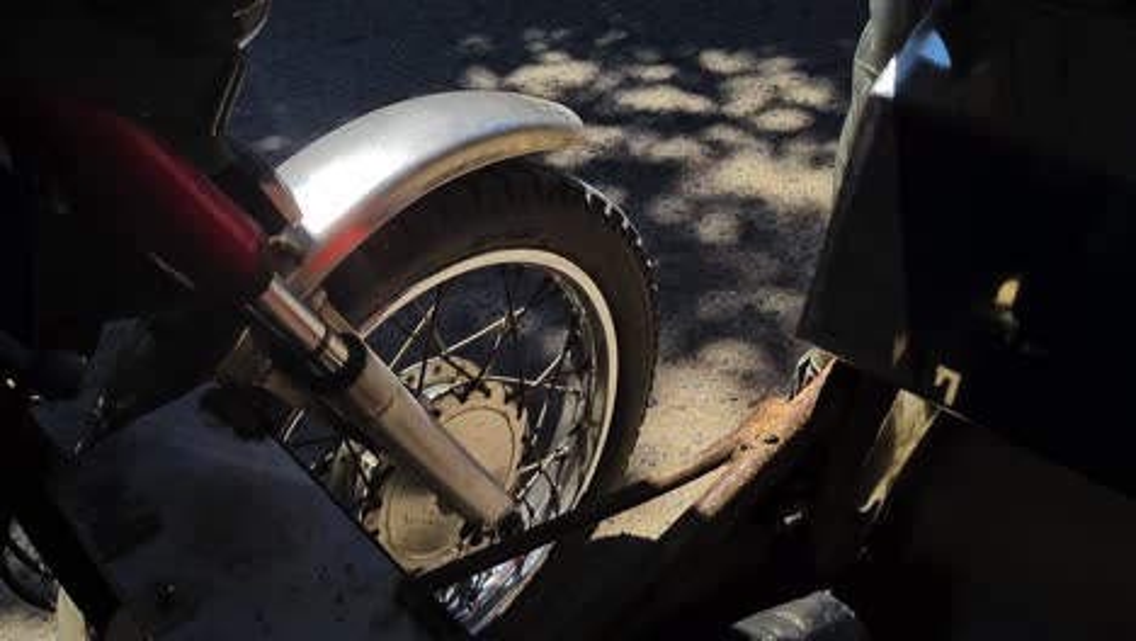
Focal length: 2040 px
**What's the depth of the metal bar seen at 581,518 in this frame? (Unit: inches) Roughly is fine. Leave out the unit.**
82

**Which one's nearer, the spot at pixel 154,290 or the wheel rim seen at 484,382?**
spot at pixel 154,290

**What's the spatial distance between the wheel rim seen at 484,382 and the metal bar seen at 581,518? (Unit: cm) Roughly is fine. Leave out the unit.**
51

